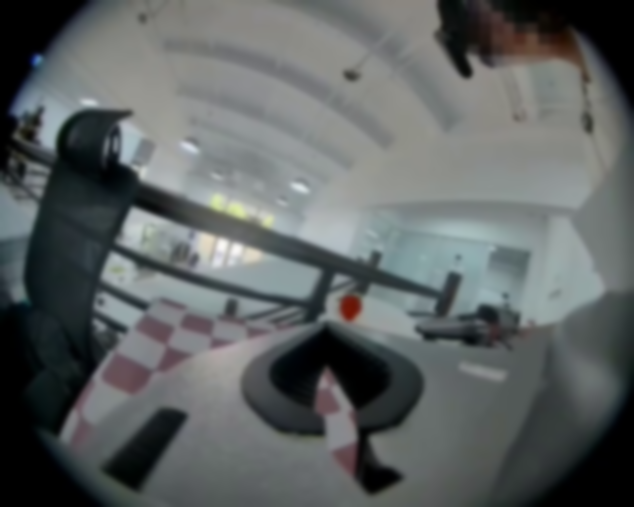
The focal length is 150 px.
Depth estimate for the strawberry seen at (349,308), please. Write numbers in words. Twenty-two centimetres.
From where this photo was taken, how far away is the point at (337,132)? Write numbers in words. Three hundred twenty-one centimetres.
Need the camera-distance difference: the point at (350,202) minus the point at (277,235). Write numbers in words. Three hundred forty-five centimetres.
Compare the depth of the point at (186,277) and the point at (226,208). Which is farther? The point at (226,208).
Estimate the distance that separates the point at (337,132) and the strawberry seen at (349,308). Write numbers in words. Four hundred thirty-eight centimetres.
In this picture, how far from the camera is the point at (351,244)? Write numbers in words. Three hundred ninety-one centimetres.
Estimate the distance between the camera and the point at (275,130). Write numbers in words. Three hundred forty centimetres.
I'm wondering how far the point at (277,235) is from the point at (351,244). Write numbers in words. Three hundred fifty-three centimetres.
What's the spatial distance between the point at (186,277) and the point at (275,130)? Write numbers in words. Four hundred sixty-nine centimetres.
